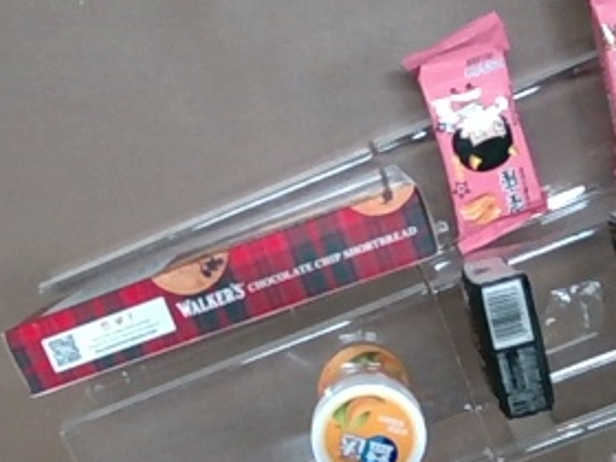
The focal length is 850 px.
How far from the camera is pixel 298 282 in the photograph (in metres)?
0.452

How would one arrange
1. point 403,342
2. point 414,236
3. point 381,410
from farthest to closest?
1. point 403,342
2. point 414,236
3. point 381,410

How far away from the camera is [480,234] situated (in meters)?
0.500

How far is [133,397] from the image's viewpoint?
50.6cm

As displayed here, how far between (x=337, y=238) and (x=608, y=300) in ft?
0.687

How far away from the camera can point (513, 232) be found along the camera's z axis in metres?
0.515

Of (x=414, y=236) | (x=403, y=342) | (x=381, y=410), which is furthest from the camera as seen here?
(x=403, y=342)

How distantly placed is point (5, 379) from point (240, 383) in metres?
0.166

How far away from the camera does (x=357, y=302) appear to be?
542 millimetres

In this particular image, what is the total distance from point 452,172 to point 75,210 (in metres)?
0.248

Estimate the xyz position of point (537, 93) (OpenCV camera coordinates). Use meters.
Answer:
(0.145, -0.085, 0.546)

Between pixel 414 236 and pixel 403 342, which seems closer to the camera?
pixel 414 236

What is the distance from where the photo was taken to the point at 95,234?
56.6 centimetres

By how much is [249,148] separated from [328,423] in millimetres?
220

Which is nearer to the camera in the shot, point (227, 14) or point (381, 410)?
point (381, 410)

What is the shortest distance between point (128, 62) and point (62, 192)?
9.5 cm

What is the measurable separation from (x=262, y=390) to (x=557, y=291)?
0.669 ft

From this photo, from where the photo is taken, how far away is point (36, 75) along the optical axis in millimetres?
558

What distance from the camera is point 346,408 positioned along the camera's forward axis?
0.395 metres

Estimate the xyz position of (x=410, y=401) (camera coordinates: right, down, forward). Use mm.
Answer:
(49, 81, 398)

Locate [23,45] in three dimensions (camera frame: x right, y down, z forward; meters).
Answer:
(-0.182, -0.118, 0.557)

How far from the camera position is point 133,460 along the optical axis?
1.887ft
